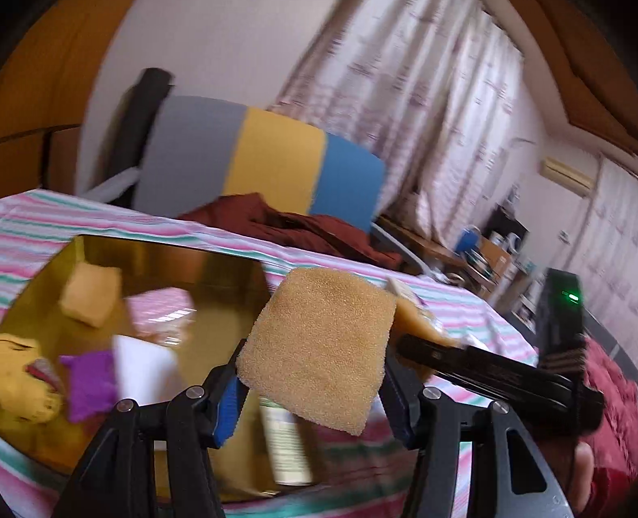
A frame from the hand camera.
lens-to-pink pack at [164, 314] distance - 20.5cm.
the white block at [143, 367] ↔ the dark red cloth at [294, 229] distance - 58.5cm.
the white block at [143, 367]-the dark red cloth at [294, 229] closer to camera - The white block.
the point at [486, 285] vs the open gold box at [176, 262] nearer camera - The open gold box at [176, 262].
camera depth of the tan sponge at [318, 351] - 8.7cm.
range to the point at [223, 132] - 85.7cm.
